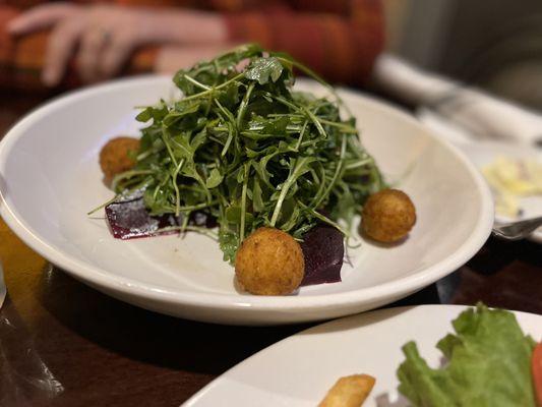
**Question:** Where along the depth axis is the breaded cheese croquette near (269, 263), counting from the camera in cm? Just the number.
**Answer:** 39.9

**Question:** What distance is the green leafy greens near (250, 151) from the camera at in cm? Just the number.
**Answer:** 44.3

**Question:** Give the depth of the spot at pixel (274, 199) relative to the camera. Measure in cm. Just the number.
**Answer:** 44.4

